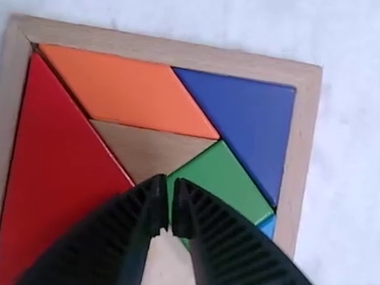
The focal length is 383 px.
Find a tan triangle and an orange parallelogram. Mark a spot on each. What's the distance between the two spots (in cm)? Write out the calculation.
Tan triangle: at (152, 151), depth ≈ 14.3 cm
Orange parallelogram: at (127, 91), depth ≈ 14.4 cm
Gap across the image ≈ 2.4 cm
Depth gap = 14.4 - 14.3 = 0.1 cm
Total distance = √(gap across the image² + depth gap²) = √(2.4² + 0.1²) = 2.4 cm
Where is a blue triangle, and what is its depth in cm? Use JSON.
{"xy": [251, 125], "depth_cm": 14.4}
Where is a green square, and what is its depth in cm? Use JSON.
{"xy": [221, 184], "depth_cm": 14.4}
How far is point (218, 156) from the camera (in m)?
0.144
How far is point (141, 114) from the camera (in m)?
0.143
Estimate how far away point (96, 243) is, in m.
0.100
